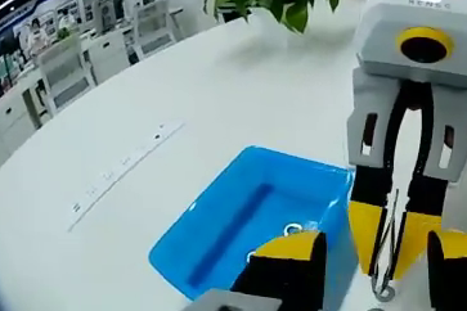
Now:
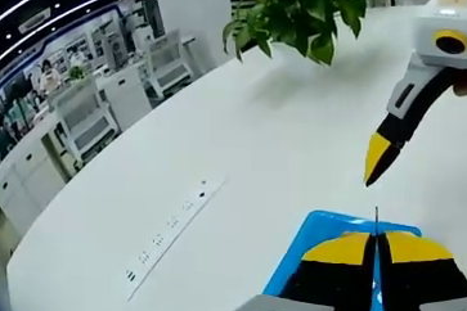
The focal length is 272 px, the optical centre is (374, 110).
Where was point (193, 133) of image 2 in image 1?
[162, 86]
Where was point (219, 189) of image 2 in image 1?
[175, 132]
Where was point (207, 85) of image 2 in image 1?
[185, 47]
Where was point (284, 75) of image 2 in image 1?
[260, 43]
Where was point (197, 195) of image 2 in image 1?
[152, 137]
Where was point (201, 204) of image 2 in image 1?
[155, 145]
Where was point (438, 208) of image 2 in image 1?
hidden
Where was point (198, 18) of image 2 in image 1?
out of view
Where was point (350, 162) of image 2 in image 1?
[302, 118]
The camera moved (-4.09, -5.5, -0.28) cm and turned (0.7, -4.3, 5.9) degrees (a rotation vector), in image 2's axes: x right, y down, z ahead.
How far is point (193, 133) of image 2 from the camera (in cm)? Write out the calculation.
Same point in image 1: (162, 86)
Lens distortion: too large to triangulate
Depth ≈ 56.2 cm
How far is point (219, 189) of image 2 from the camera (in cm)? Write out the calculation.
Same point in image 1: (175, 132)
Lens distortion: too large to triangulate
Depth ≈ 38.9 cm
